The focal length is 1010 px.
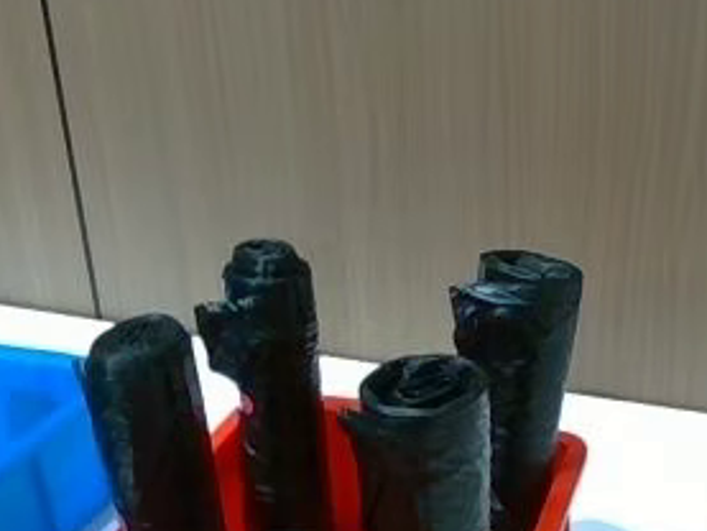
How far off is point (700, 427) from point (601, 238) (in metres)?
0.133

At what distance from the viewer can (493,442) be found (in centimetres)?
43.7

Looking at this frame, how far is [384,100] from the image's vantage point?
629 mm

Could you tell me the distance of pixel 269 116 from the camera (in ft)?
2.196

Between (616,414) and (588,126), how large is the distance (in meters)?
0.185

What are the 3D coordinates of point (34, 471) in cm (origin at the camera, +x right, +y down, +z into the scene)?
(-15.3, 10.0, 51.6)

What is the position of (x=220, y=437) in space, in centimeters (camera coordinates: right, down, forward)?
(-6.2, 8.2, 49.5)

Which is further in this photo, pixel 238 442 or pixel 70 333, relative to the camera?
pixel 70 333

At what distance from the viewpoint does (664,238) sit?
1.910ft

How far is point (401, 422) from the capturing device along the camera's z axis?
0.326 metres

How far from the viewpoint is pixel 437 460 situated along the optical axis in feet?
1.087

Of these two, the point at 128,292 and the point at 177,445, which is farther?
the point at 128,292

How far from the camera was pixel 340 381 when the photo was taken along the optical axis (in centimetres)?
68.9

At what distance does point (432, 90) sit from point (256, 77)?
4.80 inches

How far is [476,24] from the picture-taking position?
58.4cm

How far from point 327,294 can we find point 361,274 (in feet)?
0.103

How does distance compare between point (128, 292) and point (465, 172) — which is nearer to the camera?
point (465, 172)

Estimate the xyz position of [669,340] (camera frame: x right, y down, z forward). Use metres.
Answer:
(0.196, 0.047, 0.606)

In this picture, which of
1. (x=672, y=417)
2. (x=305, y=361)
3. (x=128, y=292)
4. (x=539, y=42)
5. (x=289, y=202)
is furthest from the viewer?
(x=128, y=292)

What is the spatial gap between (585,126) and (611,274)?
0.311 feet

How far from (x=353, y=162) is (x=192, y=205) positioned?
5.22 inches

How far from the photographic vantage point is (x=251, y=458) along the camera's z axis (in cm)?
49.0

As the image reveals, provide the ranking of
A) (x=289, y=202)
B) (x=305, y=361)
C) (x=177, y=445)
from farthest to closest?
1. (x=289, y=202)
2. (x=305, y=361)
3. (x=177, y=445)
